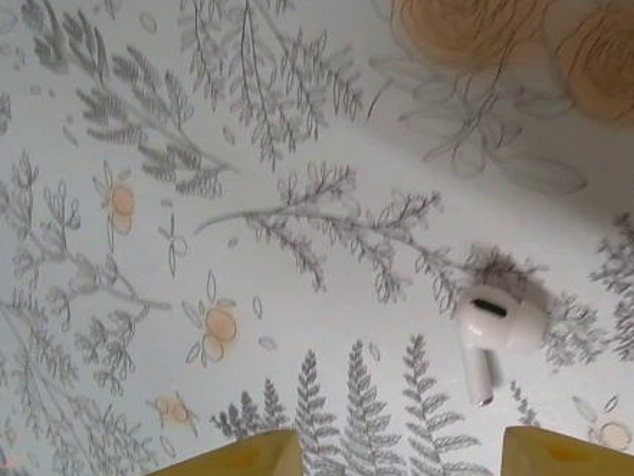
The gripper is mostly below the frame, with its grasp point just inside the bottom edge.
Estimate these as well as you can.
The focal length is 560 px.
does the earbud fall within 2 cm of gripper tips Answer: no
